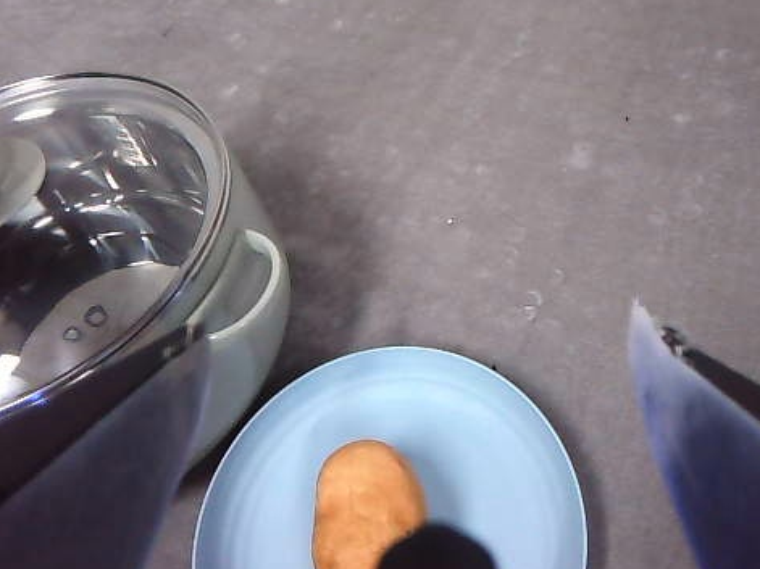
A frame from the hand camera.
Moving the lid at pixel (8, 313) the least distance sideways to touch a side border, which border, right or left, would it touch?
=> left
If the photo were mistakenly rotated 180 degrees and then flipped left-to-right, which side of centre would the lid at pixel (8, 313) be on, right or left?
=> left
